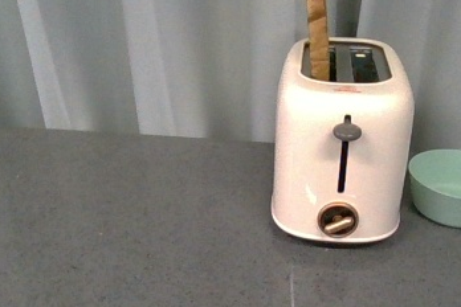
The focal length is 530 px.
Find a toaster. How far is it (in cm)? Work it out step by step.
Location: (343, 131)
Edges: (276, 136), (409, 144)
Size in the image = sqrt((409 - 276)^2 + (144 - 136)^2) = 133 px
True size: about 12.3 cm
Depth = focal length * true size / size in the image = 530 * 12.3 / 133 = 49.0 cm
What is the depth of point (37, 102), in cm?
78.8
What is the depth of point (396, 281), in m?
0.504
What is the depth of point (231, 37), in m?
0.711
